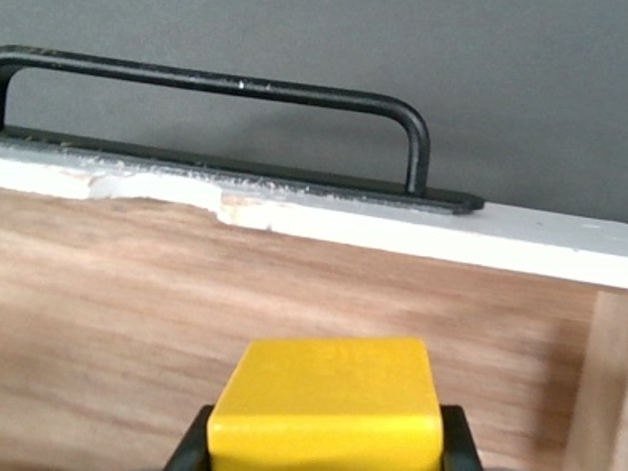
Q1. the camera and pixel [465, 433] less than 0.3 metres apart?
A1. Yes.

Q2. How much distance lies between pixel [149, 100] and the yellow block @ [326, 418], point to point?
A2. Approximately 0.289 metres.

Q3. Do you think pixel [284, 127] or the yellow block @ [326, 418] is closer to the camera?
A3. The yellow block @ [326, 418].

